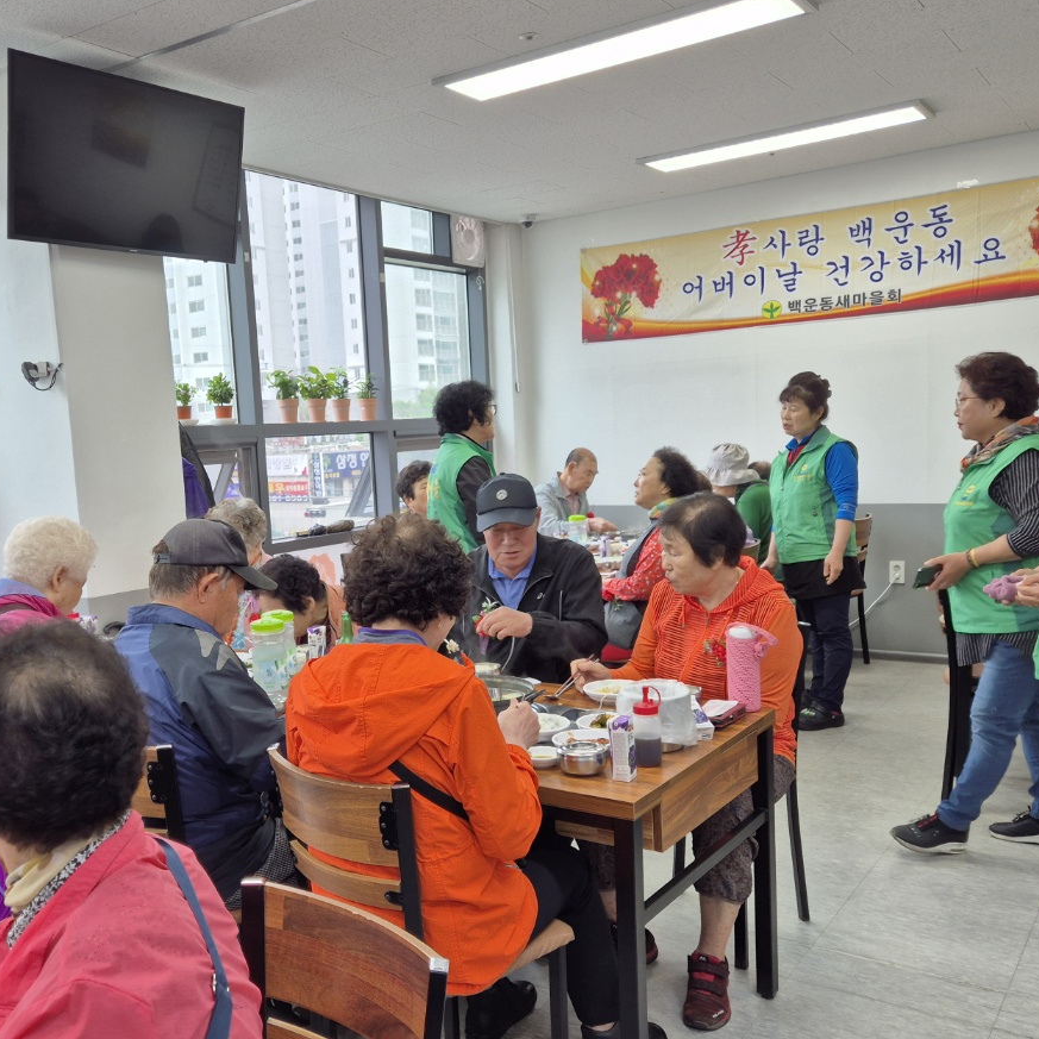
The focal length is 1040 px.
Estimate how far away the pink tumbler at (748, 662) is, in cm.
241.4
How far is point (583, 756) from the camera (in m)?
2.102
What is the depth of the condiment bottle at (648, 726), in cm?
212.4
